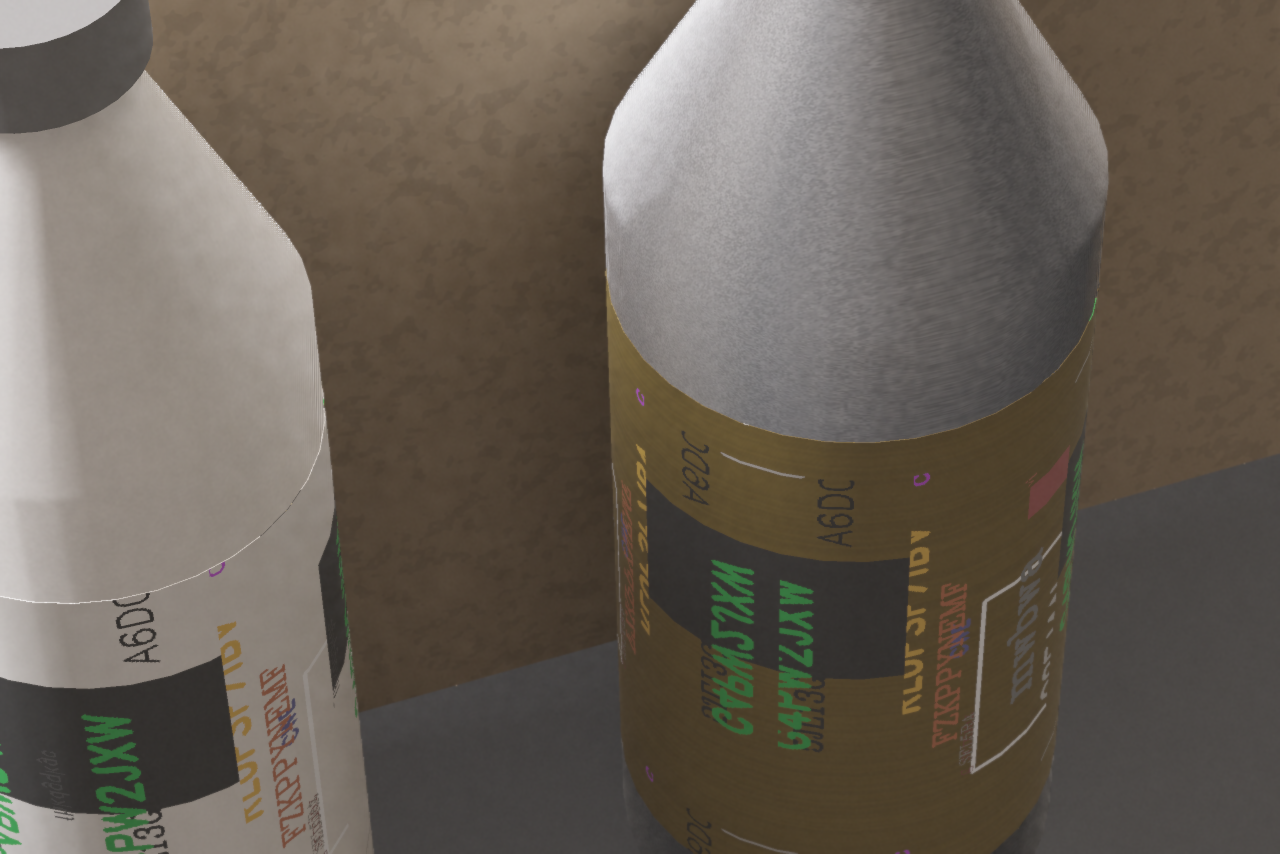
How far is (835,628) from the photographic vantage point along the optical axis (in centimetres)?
53.6

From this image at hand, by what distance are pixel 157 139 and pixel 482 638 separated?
0.564 ft

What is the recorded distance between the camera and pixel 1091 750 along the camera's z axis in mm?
618

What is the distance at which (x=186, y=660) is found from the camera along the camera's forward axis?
502 millimetres

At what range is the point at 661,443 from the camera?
52.7cm

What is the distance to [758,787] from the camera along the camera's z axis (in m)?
0.56

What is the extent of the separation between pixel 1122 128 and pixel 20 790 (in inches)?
7.63

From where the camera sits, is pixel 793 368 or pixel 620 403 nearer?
pixel 793 368

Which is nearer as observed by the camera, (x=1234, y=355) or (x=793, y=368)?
(x=793, y=368)

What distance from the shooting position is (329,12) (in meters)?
0.52

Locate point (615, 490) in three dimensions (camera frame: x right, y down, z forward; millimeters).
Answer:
(-3, 9, 557)

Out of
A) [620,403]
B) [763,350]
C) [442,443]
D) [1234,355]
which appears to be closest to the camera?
[763,350]

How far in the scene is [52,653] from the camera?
1.630 ft

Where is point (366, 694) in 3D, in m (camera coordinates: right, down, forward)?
(-0.043, 0.042, 0.623)

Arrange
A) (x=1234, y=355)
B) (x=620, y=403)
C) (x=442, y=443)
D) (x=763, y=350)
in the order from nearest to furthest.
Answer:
1. (x=763, y=350)
2. (x=620, y=403)
3. (x=442, y=443)
4. (x=1234, y=355)

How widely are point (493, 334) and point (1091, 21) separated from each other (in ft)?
0.32

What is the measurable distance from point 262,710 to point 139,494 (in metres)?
0.05

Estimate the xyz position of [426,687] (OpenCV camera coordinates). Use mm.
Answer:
(-34, 42, 627)

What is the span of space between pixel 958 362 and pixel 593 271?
0.288 ft

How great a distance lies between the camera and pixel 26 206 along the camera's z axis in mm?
461

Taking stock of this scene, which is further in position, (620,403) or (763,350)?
(620,403)

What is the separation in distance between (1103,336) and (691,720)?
0.10 metres

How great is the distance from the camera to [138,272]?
468 mm
